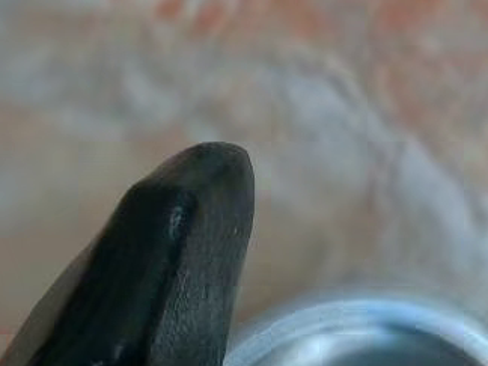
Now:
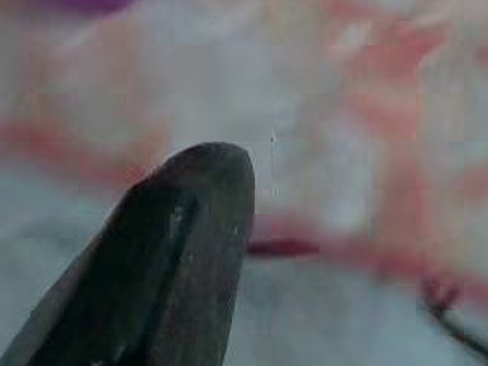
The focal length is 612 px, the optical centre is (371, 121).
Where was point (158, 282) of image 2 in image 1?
on the gripper
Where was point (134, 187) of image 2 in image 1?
on the gripper
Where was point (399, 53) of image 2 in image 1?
out of view
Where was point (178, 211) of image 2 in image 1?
on the gripper
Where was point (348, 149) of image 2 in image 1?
out of view
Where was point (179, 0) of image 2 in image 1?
out of view
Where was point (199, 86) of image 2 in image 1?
out of view
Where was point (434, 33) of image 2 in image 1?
out of view
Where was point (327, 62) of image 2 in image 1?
out of view
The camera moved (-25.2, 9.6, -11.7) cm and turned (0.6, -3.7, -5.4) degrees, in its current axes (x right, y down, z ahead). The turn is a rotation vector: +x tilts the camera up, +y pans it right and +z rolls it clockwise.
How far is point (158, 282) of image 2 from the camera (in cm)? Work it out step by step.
Same point in image 1: it moves with the camera, so can't triangulate
Depth ≈ 6.1 cm
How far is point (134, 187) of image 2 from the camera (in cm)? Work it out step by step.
Same point in image 1: it moves with the camera, so can't triangulate
Depth ≈ 7.5 cm
